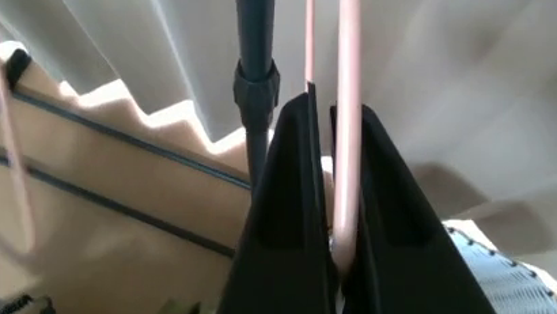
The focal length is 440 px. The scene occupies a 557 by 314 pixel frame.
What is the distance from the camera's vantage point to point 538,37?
1.244 ft

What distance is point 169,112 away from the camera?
1.148 meters

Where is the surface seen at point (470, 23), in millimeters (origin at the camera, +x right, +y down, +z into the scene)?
(183, -127, 404)

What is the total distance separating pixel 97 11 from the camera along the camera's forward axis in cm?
71.6

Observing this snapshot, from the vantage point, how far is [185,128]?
114.9 cm

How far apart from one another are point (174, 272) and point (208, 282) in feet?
0.275

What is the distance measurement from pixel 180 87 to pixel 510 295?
804mm

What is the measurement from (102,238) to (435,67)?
0.893m

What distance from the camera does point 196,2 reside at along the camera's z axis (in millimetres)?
573

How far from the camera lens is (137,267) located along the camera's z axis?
106.7 cm

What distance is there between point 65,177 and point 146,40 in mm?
492

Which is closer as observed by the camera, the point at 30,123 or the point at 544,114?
the point at 544,114

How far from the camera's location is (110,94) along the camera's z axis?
3.816 ft

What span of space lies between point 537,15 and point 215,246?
2.867ft

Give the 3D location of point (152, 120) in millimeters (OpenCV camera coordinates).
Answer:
(-326, -97, 1153)

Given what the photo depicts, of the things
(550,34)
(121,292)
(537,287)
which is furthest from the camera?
(121,292)

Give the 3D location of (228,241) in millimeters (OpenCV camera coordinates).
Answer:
(-118, 201, 1080)

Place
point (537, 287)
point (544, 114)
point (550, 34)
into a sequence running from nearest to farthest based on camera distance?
point (550, 34)
point (544, 114)
point (537, 287)

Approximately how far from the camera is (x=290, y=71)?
68.6cm

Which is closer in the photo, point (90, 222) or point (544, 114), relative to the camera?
point (544, 114)

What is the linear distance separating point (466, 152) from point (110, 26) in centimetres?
62.5

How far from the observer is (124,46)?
827 millimetres

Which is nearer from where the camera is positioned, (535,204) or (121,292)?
(535,204)
